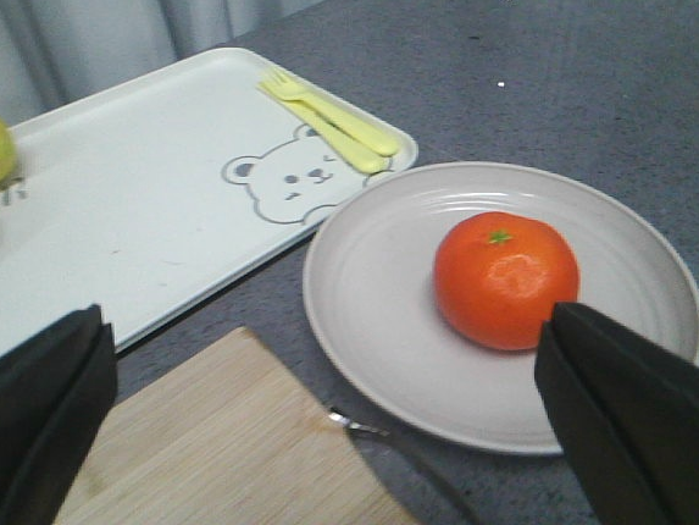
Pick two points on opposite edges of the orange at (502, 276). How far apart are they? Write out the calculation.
True size: about 6.8 cm
Opposite edges: (457, 330), (547, 224)
Size in pixels = sqrt((547 - 457)^2 + (330 - 224)^2) = 139 px
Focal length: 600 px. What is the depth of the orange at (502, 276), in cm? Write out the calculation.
Depth = focal length * true size / size in pixels = 600 * 6.8 / 139 = 29.4 cm
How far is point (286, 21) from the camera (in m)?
0.659
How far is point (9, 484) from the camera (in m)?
0.071
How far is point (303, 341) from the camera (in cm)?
32.1
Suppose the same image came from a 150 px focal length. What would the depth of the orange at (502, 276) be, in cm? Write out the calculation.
Depth = focal length * true size / size in pixels = 150 * 6.8 / 139 = 7.3 cm
